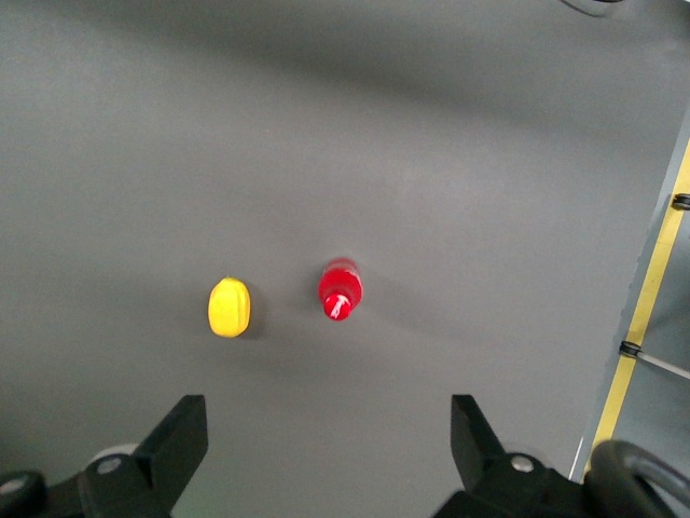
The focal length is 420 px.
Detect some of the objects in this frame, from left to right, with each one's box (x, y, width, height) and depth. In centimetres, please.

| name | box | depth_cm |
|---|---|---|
| yellow plastic object | [208, 277, 42, 61] | 53.6 |
| red bottle | [318, 258, 45, 63] | 42.9 |

